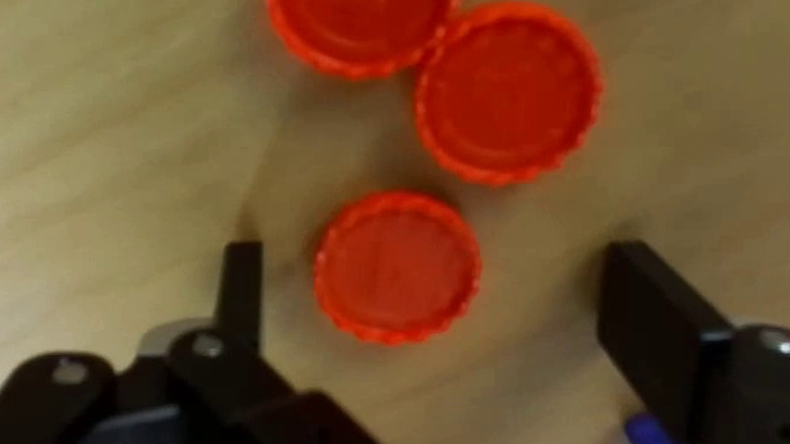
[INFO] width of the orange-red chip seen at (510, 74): 3.0 cm
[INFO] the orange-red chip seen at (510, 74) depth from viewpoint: 14.1 cm
